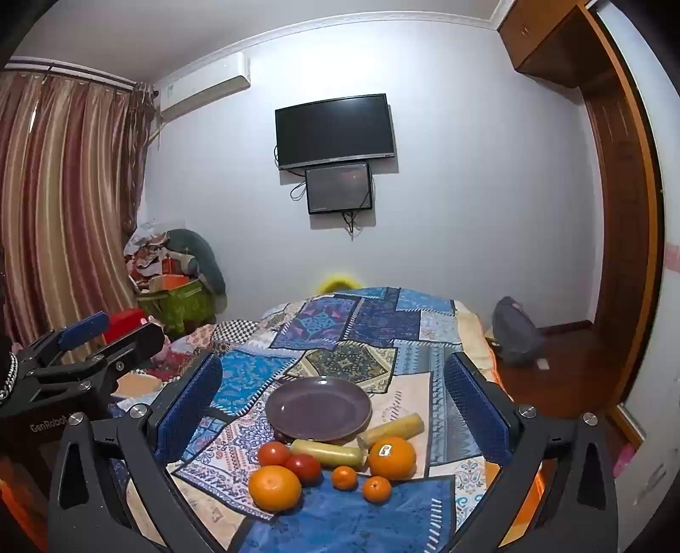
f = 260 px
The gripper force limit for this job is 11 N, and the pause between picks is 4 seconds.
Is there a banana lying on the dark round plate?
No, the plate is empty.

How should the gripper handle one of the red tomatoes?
Grip it gently to avoid bruising.

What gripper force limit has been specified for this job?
11 N.

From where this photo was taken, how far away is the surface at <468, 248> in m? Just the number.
1.52

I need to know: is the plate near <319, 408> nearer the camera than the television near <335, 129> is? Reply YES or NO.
YES.

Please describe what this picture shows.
Black gripper arms with blue pads reach over a patchwork-patterned cloth holding a dark plate and assorted produce, in a room with wall-mounted screens and striped curtains.

